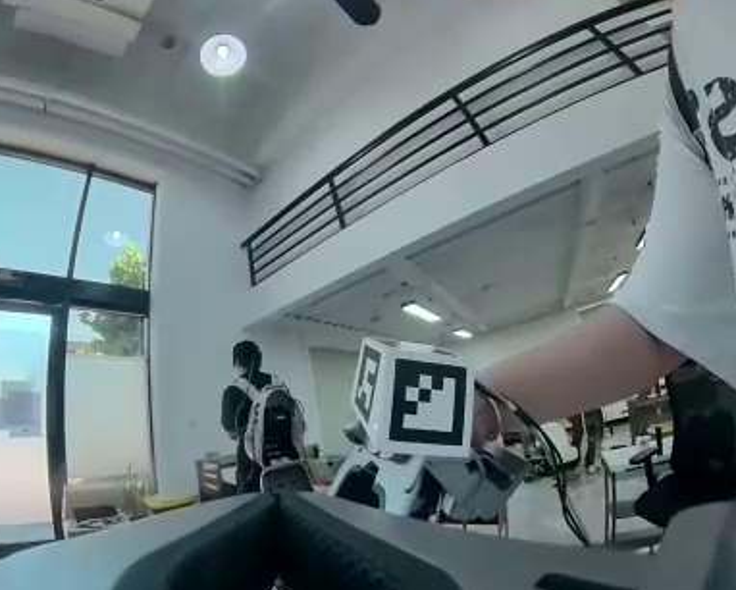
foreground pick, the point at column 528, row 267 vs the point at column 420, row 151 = The point at column 420, row 151.
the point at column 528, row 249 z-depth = 496 cm.
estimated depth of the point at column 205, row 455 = 344 cm.
